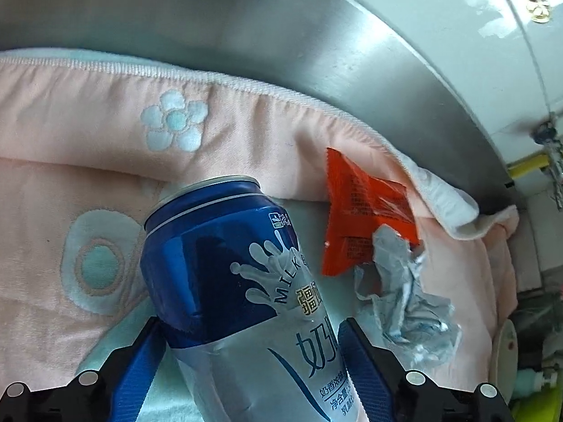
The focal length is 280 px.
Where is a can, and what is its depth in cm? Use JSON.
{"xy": [246, 318], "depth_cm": 8.8}
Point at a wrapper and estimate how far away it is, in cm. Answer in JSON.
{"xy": [364, 214], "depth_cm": 16.9}
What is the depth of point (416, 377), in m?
0.069
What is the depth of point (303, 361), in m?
0.088
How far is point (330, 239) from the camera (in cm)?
17.0
